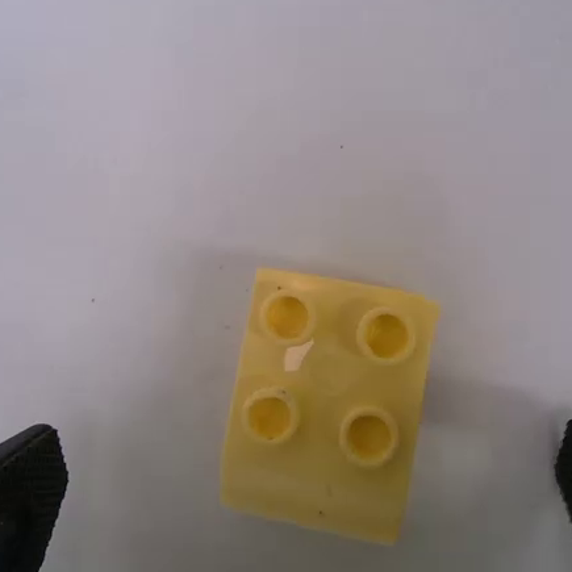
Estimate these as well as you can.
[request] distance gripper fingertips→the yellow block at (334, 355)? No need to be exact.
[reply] 2 centimeters
